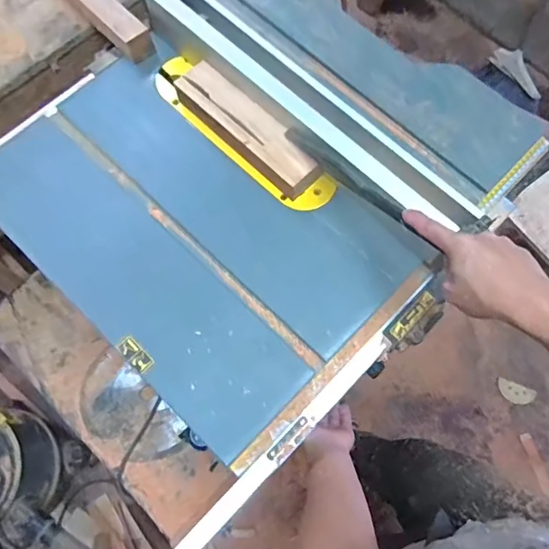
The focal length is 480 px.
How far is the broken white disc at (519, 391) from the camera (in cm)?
147.6
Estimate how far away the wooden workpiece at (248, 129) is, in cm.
68.6
